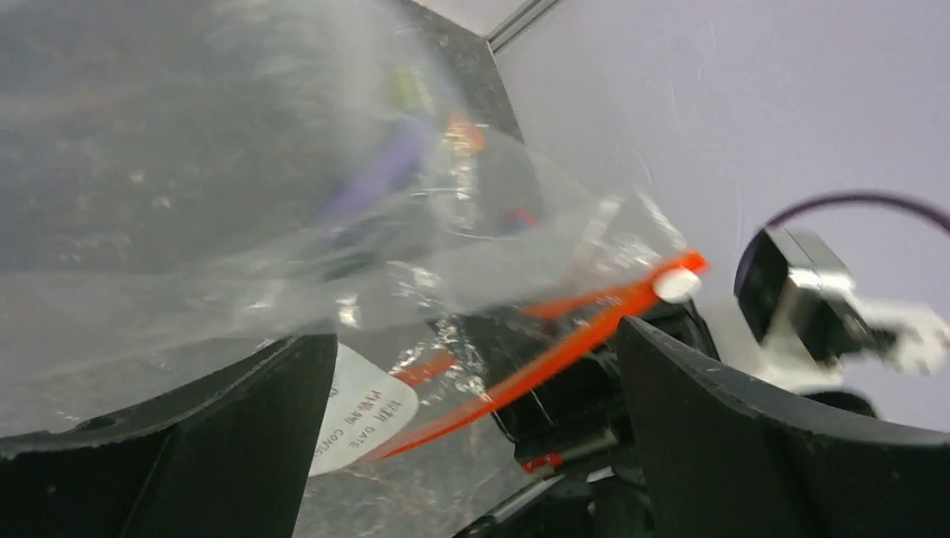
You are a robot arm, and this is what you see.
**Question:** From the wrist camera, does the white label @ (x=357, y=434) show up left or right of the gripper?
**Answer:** left

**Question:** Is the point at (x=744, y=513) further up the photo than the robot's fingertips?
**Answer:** no

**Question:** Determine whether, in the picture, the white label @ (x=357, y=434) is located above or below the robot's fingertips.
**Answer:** below

